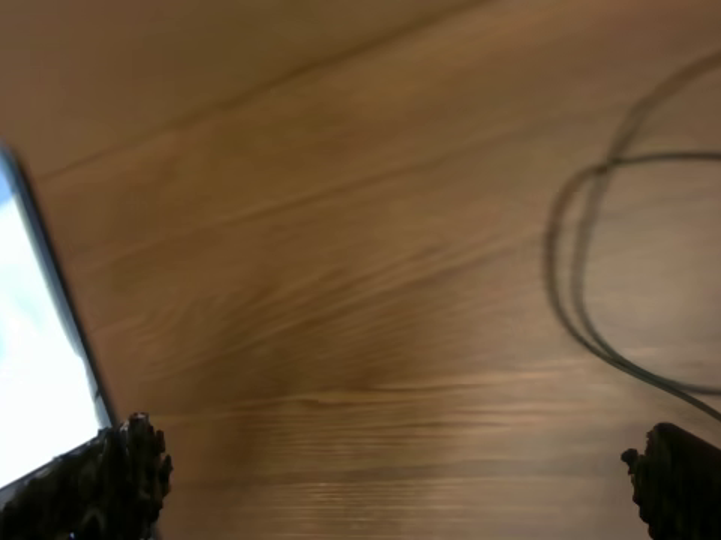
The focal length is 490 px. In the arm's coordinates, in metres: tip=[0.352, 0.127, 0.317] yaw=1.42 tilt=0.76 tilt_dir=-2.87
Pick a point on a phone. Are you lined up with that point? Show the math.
Phone: at (9, 338)
Going straight down, the gripper lands at: (561, 407)
Gap right in the picture ~ -0.114 m
Gap up in the picture ~ 0.024 m
Picture right, in the arm's axes = (cos(yaw), sin(yaw)) = (cos(1.42), sin(1.42)) = (0.150, 0.989)
Picture up, in the arm's axes = (-sin(yaw), cos(yaw)) = (-0.989, 0.150)
Move = gap right * picture right + gap up * picture up = -0.114 * (0.150, 0.989) + 0.024 * (-0.989, 0.150) = (-0.041, -0.109) m
Target = tip + move = (0.352, 0.127) + (-0.041, -0.109) = (0.311, 0.018) m
Distance to move = sqrt((-0.041)**2 + (-0.109)**2) = 0.116 m
Lined up (within 0.02 m)? 0.116 >= 0.02, so no
